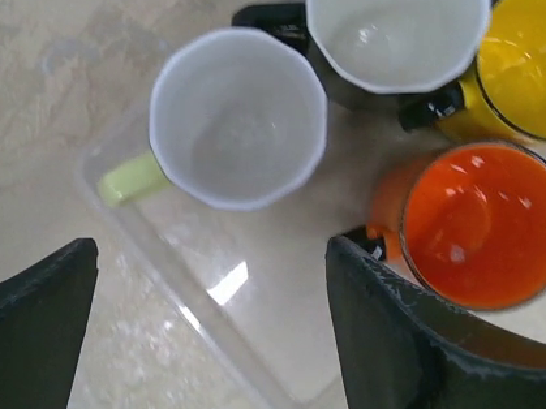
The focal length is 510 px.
Operator: If the image were rotated a full 360 degrees, which side would the red-orange cup at [473, 219] be on, left or right?
A: left
B: right
Robot: B: right
Operator: If you number the objects in this photo along a horizontal line so that the pale yellow-green cup at [239, 102] gets a larger number than the red-orange cup at [473, 219], do you start counting from the right or left?
A: right
B: left
Robot: A: right
